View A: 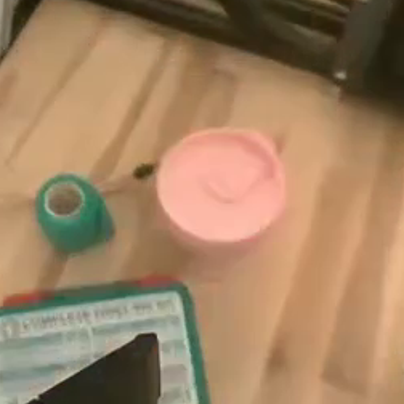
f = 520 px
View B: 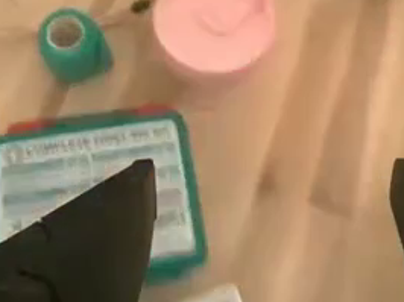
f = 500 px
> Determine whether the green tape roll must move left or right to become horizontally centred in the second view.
right
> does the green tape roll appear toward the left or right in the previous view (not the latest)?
left
